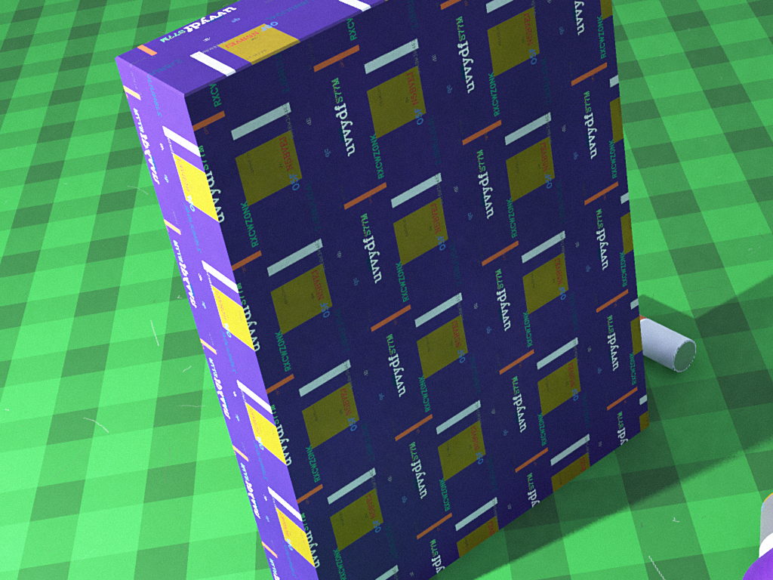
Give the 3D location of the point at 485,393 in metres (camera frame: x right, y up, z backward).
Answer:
(0.043, -0.046, -0.652)

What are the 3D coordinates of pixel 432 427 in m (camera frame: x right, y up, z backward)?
(0.020, -0.060, -0.640)

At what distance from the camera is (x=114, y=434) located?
80.6cm

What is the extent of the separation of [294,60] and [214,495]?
0.984ft

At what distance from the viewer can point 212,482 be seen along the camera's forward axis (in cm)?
75.9

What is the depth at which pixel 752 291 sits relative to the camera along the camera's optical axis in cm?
81.2

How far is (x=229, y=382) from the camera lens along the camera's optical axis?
0.60 metres

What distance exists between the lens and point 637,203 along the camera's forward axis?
0.90 metres

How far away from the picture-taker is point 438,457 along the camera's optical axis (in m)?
0.65

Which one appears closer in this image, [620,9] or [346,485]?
[346,485]

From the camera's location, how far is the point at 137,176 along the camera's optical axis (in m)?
1.04

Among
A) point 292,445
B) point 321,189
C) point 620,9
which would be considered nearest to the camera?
point 321,189

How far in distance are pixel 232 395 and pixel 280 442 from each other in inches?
1.34

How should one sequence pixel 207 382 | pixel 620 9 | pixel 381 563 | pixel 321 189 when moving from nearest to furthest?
pixel 321 189 < pixel 381 563 < pixel 207 382 < pixel 620 9

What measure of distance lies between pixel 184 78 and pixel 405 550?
25.3cm

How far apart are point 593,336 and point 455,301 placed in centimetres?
9.4

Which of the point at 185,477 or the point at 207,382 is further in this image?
the point at 207,382

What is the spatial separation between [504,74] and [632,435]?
227 millimetres

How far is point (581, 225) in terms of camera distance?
0.65 m

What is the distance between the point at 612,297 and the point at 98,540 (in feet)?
0.93

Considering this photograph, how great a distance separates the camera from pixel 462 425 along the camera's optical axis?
0.65 meters

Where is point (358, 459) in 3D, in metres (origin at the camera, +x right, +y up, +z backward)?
(-0.012, -0.071, -0.620)

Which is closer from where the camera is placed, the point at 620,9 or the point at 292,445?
the point at 292,445
